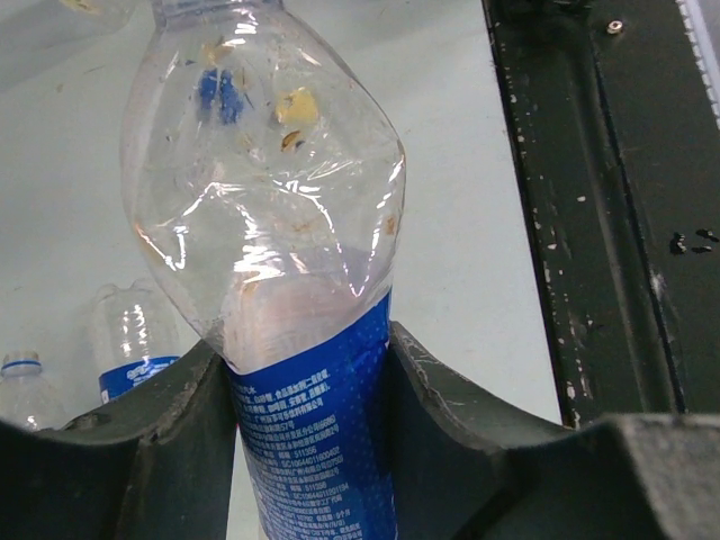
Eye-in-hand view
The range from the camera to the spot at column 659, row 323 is 31 centimeters.
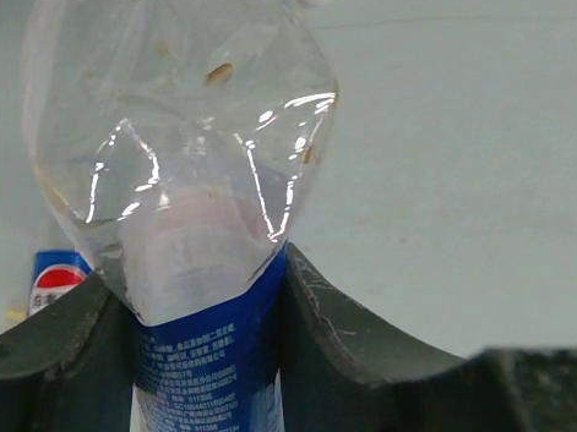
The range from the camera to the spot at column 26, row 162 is 49 centimeters.
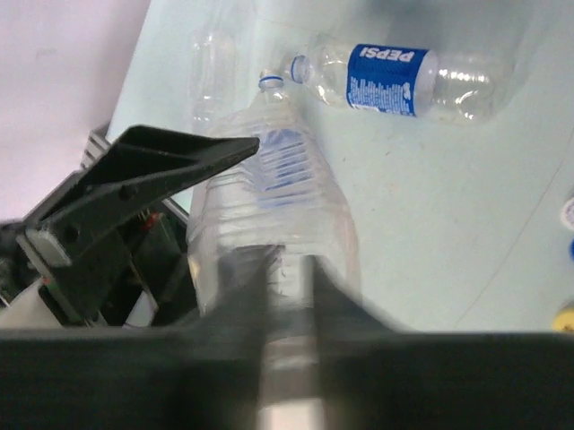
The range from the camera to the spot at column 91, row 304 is 20 centimeters.
